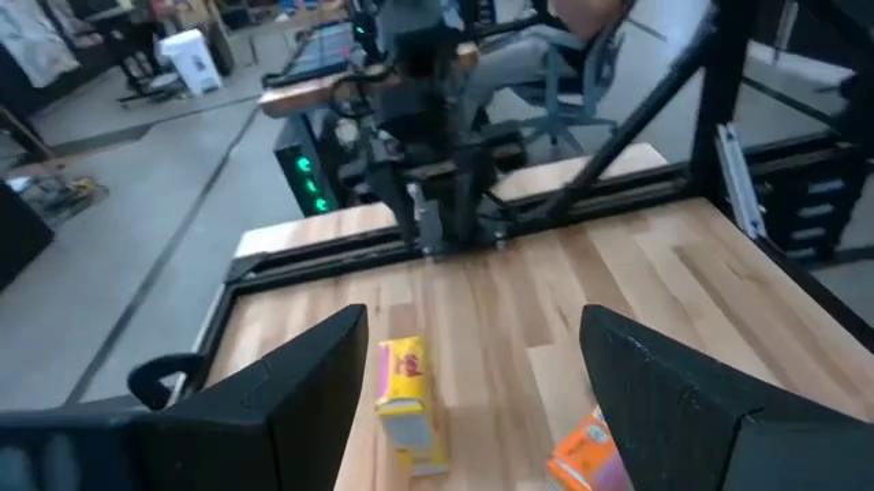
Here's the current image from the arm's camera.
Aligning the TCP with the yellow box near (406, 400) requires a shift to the left.
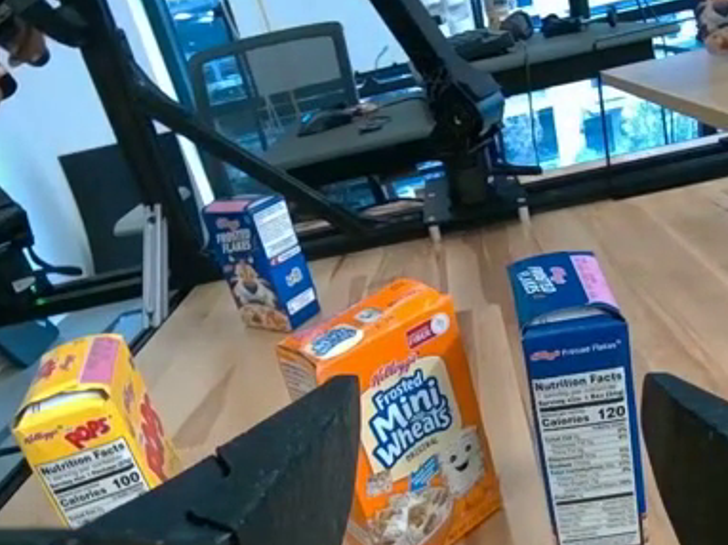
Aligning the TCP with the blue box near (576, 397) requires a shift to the right.
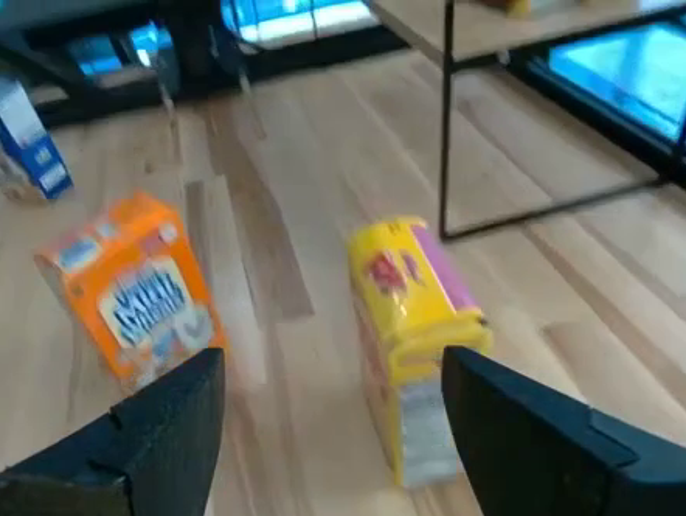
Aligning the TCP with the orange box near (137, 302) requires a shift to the left.
